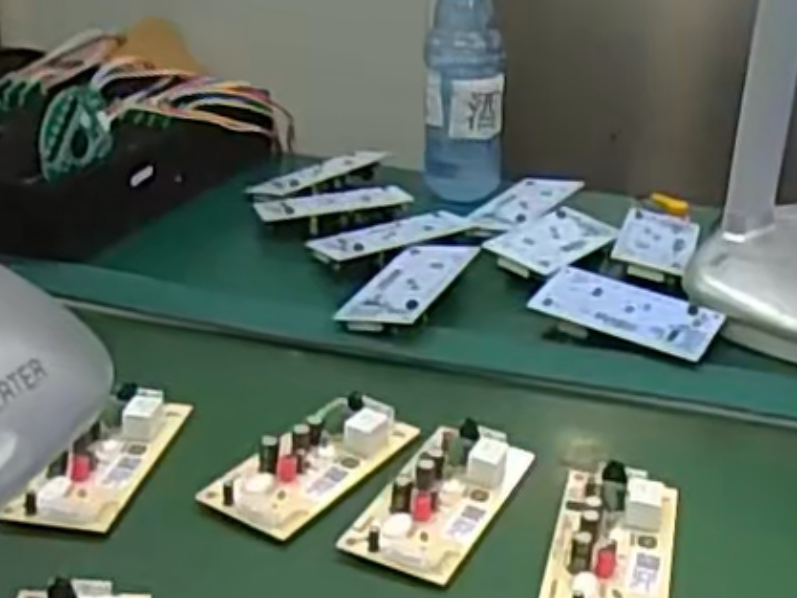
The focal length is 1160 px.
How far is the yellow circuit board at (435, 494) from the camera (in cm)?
57.2
